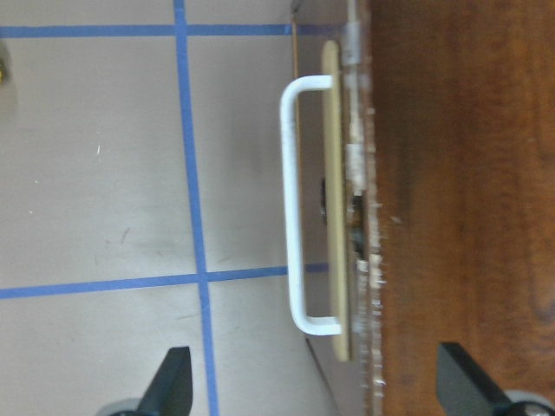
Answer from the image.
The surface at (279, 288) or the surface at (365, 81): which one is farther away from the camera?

The surface at (279, 288).

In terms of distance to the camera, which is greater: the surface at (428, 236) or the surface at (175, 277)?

The surface at (175, 277).

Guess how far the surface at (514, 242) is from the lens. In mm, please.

231 millimetres.

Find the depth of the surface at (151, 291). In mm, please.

382 millimetres.

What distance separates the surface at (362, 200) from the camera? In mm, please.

217 millimetres.

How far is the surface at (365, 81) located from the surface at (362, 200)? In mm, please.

62 millimetres.

